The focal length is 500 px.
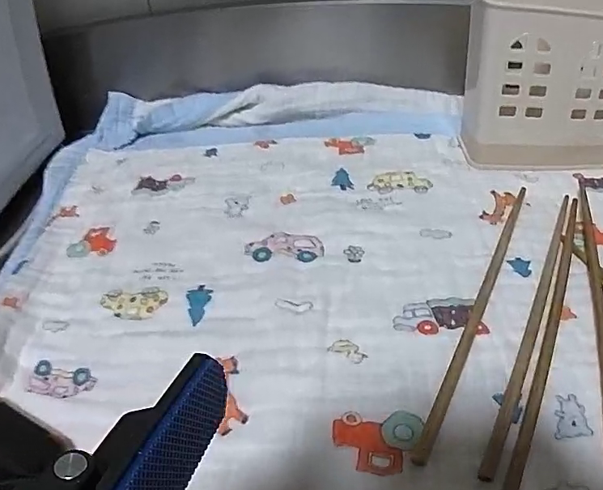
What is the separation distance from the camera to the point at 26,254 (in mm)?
360

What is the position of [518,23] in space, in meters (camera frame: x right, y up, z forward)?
(0.149, 0.160, 0.308)

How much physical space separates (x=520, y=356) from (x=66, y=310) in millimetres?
287

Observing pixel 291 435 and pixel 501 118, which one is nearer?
pixel 291 435

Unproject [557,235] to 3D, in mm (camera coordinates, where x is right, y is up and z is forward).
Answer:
(175, 6, 312)

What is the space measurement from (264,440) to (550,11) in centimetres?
33.2

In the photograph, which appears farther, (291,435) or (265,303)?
(265,303)

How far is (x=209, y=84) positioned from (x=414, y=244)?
29.4cm

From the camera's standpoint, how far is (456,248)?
0.32m

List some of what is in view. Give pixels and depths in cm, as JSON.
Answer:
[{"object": "cream plastic utensil holder", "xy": [571, 83], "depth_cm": 33.2}, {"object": "cartoon-print cloth", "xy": [273, 278], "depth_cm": 31.8}]

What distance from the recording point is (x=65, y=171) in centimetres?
44.7

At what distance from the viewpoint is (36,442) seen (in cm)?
23.2

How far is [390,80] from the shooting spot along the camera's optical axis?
18.64 inches

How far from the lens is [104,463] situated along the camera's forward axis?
7.8 centimetres

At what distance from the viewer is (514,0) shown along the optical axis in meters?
0.34

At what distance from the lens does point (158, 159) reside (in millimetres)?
452

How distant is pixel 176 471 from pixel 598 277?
0.28 metres

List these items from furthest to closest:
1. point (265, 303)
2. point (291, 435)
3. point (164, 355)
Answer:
point (265, 303)
point (164, 355)
point (291, 435)
